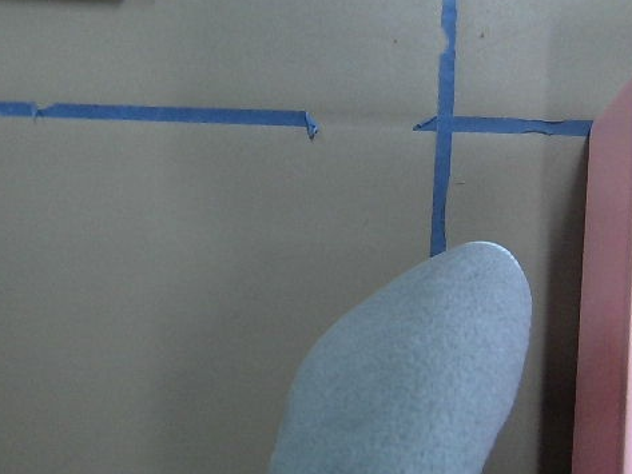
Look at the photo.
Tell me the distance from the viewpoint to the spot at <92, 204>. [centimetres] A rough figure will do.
41cm
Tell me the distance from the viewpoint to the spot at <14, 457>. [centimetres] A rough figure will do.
41cm
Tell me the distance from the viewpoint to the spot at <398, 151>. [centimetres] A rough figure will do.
39cm
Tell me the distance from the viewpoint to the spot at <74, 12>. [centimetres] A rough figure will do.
42cm
